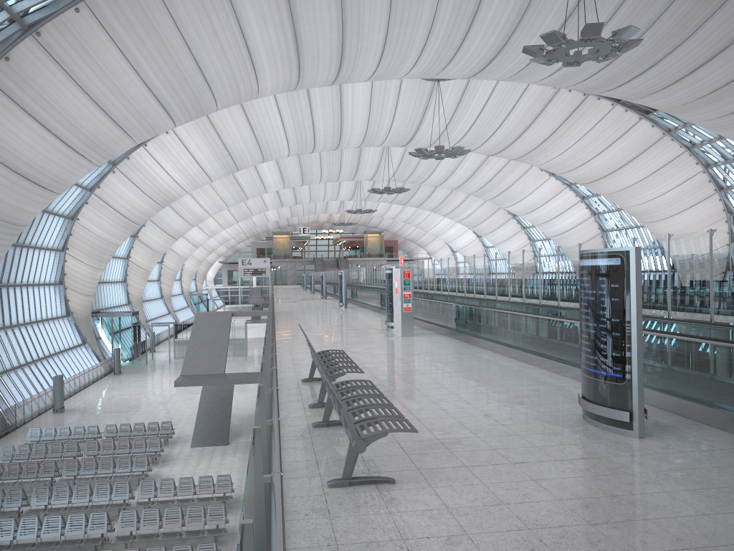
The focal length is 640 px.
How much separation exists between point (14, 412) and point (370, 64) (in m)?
22.9

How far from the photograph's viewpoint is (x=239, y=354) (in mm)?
50771

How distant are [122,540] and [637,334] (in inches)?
537

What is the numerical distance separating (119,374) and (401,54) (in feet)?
97.3

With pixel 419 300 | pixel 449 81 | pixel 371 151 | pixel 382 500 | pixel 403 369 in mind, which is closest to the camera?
pixel 382 500

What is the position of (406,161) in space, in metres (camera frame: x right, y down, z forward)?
(3.98, -11.36, 63.56)

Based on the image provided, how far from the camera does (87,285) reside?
4513 cm

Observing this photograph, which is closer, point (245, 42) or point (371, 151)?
point (245, 42)

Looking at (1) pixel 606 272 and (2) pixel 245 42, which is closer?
(1) pixel 606 272

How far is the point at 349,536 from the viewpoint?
404 centimetres

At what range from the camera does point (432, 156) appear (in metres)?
41.2

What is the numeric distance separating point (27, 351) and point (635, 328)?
36224mm

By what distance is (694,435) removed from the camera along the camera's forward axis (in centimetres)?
629

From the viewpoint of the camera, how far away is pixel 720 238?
881 centimetres

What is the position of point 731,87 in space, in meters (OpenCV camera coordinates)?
(17.84, -9.21, 31.12)

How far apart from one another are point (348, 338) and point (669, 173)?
1571 inches

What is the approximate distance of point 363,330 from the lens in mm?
19023

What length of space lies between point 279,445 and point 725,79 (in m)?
34.6

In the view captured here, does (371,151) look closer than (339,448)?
No

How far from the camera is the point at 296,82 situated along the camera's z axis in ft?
101

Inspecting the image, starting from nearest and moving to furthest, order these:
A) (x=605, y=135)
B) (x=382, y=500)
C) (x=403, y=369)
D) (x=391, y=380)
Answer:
(x=382, y=500)
(x=391, y=380)
(x=403, y=369)
(x=605, y=135)

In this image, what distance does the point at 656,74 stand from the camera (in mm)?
31320

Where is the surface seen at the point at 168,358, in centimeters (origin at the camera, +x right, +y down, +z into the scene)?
(-1656, 692, 5311)
